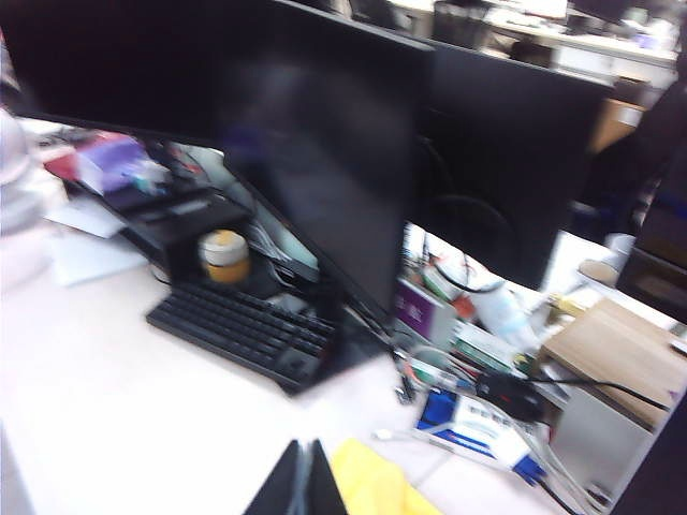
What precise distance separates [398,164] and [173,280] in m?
0.68

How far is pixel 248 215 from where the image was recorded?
111.0 cm

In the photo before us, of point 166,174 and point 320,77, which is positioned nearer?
point 320,77

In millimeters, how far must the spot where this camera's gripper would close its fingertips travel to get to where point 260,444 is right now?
707

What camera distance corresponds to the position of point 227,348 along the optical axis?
0.86m

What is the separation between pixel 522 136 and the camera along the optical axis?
2.265 ft

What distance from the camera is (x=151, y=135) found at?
1.04m

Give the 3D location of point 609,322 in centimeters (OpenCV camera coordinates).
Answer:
(43.1, 11.1, 81.5)

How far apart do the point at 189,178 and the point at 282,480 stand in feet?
3.86

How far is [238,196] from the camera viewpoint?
115.2 centimetres

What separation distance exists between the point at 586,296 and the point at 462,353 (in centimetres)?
29.6

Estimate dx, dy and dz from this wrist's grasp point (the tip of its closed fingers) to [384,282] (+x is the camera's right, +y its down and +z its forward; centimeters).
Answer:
(5.1, -0.5, 48.3)

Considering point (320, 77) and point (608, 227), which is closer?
point (320, 77)

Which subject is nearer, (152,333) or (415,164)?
(415,164)

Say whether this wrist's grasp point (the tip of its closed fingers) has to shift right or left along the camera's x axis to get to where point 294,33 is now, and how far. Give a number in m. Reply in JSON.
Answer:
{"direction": "left", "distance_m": 0.057}

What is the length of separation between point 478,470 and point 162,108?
2.915 feet

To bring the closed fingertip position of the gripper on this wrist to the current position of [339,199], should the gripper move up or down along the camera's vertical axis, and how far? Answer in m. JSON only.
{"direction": "up", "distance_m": 0.109}

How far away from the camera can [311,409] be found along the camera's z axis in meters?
0.80

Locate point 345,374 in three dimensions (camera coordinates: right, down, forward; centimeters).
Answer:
(-0.8, 21.2, 86.9)

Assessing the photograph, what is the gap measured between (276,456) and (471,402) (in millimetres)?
323

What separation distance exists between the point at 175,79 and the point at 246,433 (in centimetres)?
68.1

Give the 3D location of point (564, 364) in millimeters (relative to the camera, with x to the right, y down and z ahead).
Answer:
(326, 165, 745)

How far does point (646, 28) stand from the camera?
12.838 feet

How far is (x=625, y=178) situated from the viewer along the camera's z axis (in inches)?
68.22

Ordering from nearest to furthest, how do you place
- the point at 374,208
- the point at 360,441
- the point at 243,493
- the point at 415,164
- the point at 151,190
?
the point at 415,164, the point at 374,208, the point at 243,493, the point at 360,441, the point at 151,190

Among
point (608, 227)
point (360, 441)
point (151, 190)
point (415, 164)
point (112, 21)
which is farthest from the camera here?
point (608, 227)

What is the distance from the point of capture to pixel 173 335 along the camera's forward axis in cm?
92.7
